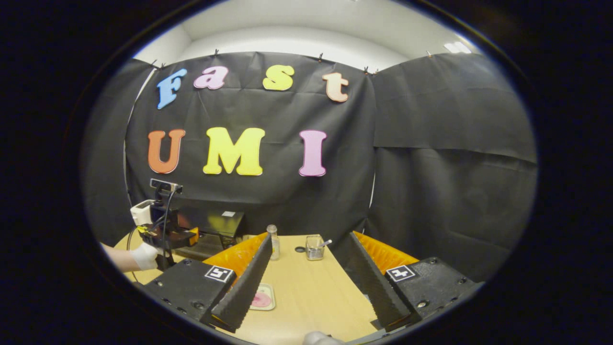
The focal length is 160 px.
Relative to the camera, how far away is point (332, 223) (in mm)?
969

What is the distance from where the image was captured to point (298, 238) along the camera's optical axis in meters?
0.754

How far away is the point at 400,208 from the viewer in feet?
2.452

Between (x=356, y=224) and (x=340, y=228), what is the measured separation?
13.5cm

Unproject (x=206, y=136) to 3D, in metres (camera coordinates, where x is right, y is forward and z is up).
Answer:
(-0.585, 0.708, 0.261)

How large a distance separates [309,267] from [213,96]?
1.156m

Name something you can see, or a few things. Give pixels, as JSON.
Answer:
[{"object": "food", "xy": [261, 299]}, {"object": "table", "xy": [311, 297]}]

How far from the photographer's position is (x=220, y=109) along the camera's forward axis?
2.348ft

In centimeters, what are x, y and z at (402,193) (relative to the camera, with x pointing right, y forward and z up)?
(54.5, 75.1, -10.9)

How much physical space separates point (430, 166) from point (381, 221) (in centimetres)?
52.8

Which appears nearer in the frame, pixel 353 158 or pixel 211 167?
pixel 211 167

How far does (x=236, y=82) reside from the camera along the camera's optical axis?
28.39 inches

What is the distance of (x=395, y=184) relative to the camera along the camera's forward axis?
80.4cm

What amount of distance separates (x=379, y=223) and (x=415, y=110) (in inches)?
33.42

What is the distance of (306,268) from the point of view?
0.511 meters

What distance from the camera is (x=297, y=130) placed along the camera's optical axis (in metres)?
0.863

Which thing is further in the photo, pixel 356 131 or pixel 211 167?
pixel 356 131
